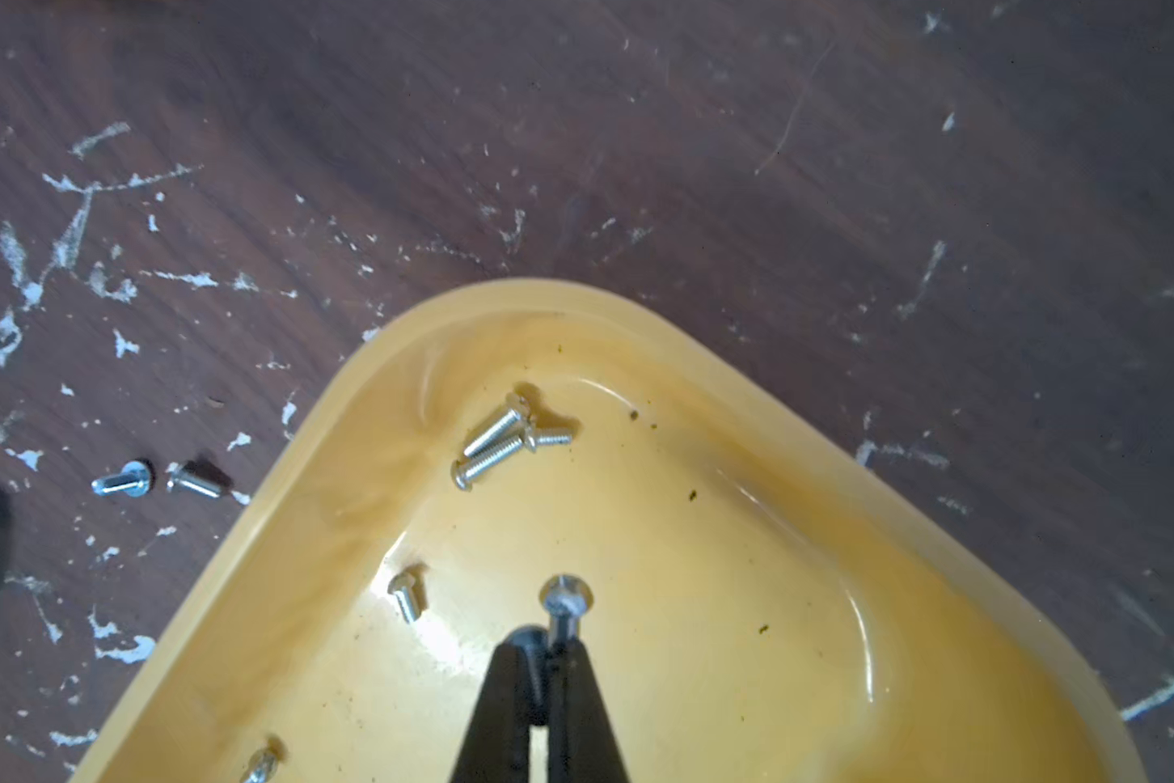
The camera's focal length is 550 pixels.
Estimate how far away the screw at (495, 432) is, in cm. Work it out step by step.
Physical span ≈ 2.2 cm
Edges: (476, 456), (523, 399)
Span in pixels = √((523 − 476)² + (456 − 399)²) = 74 px
Depth = focal length × physical span ÷ span in pixels = 550 × 2.2 ÷ 74 = 16.4 cm
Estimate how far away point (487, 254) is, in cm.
17.0
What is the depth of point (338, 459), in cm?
12.3
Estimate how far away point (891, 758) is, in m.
0.142
